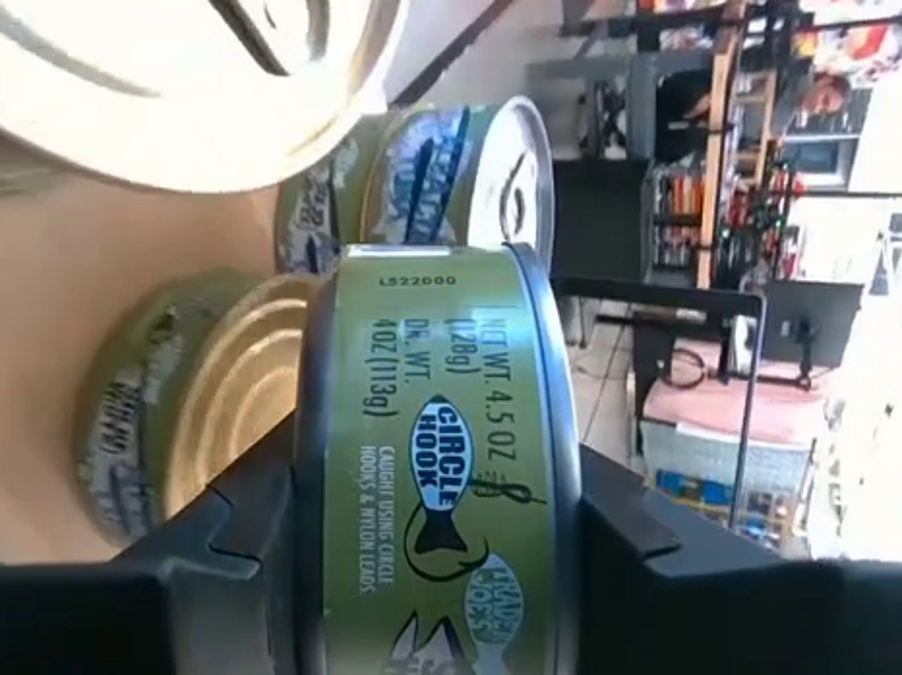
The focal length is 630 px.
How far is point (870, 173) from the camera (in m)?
3.235
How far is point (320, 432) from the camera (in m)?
0.079
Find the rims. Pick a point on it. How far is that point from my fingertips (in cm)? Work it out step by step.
Where the fingertips would meet: pixel (420, 437), depth ≈ 10.9 cm
Rims: pixel (314, 499), depth ≈ 7.6 cm
Ahead = object depth - fingertip depth = 7.6 - 10.9 = -3.3 cm
Right of the fingertips ≈ -1.6 cm
Down from the fingertips ≈ 0.2 cm
Total distance = √(ahead² + right² + down²) = √((-3.3)² + (-1.6)² + 0.2²) = 3.7 cm
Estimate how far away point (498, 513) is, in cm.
7.5
